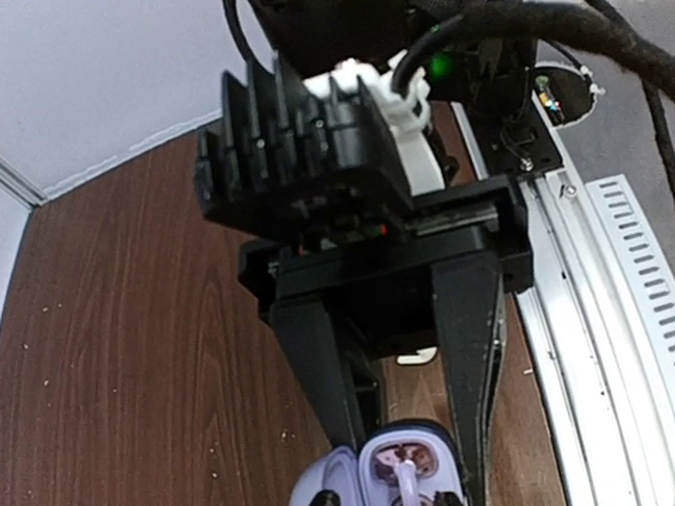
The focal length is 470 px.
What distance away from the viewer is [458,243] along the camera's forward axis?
136 mm

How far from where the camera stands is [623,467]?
0.259 m

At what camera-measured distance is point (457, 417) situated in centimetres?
12.4

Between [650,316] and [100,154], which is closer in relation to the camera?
[650,316]

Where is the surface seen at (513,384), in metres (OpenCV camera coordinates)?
(0.127, 0.096, 0.319)

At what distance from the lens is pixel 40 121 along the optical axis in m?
0.646

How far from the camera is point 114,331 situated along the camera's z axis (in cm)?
49.6

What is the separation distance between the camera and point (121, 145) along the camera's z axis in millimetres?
714

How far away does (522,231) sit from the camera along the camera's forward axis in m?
0.148

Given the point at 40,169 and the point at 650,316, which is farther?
the point at 40,169

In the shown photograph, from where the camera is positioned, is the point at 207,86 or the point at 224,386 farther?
the point at 207,86

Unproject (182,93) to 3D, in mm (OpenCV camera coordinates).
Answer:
(-231, -233, 650)

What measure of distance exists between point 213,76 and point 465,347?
616 mm

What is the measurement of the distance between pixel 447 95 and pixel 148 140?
58.2 cm

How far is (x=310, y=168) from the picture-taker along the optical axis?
0.077 metres

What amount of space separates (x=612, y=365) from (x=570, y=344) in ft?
0.119

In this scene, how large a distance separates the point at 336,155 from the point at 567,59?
490 millimetres

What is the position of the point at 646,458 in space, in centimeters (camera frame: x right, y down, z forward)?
(20.9, 14.1, 25.5)

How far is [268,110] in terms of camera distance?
7.8cm

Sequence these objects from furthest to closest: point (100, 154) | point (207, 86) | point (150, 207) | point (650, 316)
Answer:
1. point (100, 154)
2. point (207, 86)
3. point (150, 207)
4. point (650, 316)

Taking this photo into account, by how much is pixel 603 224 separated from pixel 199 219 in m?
0.420

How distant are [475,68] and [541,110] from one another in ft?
0.827

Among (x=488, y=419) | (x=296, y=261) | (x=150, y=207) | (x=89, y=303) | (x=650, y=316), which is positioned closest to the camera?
(x=488, y=419)
